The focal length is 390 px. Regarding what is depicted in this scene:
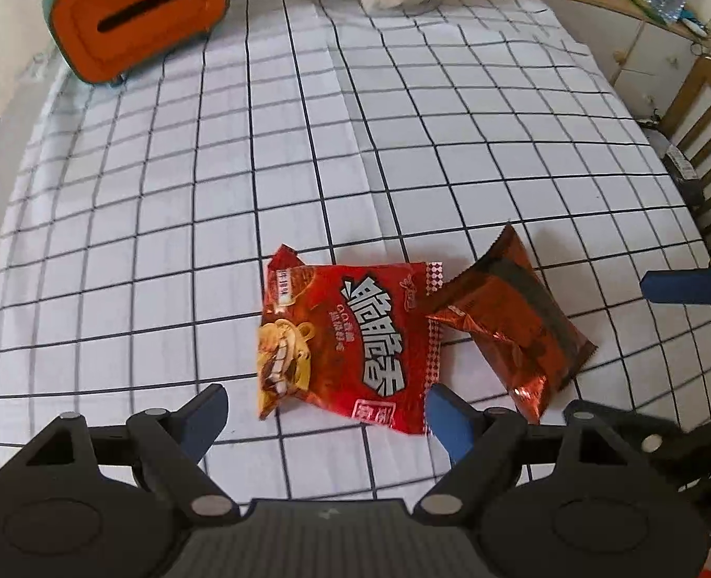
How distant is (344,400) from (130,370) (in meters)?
0.14

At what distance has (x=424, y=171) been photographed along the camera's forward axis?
284 millimetres

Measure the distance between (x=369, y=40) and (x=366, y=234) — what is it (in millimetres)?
244

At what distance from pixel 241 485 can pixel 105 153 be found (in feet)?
1.00

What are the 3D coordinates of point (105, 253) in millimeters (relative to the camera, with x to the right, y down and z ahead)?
(-187, -27, 252)

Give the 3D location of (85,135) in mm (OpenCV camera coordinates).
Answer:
(-266, -157, 303)

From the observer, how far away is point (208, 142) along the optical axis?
29.3cm

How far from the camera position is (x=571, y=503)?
55mm

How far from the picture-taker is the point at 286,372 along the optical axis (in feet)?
0.62

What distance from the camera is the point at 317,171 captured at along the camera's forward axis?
28.1cm

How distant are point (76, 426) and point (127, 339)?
0.570ft

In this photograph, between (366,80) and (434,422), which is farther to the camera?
(366,80)

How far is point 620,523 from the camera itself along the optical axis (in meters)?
0.05

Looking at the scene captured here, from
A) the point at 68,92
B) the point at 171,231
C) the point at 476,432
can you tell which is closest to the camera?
the point at 476,432

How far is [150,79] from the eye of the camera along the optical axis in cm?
33.3

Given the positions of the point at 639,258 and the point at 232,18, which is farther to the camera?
the point at 232,18

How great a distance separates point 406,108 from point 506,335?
21.8cm

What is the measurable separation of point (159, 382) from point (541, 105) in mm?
401

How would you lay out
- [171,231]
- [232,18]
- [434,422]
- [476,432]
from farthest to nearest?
[232,18] → [171,231] → [434,422] → [476,432]

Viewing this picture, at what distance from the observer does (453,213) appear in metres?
0.27

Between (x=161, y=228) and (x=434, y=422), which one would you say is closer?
(x=434, y=422)

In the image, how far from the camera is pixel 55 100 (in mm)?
318

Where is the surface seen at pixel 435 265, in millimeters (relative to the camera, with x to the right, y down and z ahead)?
(49, -14, 235)
